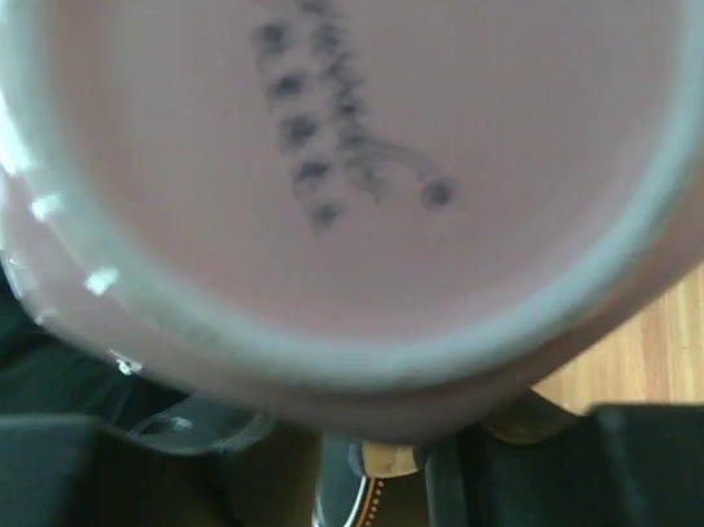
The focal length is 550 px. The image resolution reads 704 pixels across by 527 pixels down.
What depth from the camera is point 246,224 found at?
0.218ft

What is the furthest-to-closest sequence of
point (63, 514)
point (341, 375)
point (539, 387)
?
point (539, 387)
point (341, 375)
point (63, 514)

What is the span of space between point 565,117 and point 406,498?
0.809ft

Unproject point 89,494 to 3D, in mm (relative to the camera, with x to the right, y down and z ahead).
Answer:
(-16, 14, 34)

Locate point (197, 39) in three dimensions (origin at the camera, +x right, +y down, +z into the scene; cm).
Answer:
(-1.8, -2.7, 6.6)

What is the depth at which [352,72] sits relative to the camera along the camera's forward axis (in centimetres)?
6.6

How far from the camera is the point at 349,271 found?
0.218 feet

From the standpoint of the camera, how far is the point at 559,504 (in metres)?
0.042

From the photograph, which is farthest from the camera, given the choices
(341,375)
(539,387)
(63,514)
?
(539,387)

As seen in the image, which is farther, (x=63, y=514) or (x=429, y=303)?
(x=429, y=303)

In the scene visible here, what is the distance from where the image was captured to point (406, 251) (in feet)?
0.219

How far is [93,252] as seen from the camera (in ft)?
0.214

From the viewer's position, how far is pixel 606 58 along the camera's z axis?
66 mm

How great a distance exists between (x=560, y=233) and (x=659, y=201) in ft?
0.041

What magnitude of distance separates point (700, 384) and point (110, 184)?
0.254 metres

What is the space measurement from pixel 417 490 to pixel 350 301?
0.775 feet

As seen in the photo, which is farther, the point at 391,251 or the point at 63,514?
the point at 391,251

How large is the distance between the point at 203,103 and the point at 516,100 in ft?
0.124

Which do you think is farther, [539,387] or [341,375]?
[539,387]

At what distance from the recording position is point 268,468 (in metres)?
0.067

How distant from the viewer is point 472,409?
2.81 inches

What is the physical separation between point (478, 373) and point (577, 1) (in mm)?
47

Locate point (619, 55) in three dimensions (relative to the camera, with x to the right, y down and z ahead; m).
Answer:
(0.033, -0.026, 0.066)
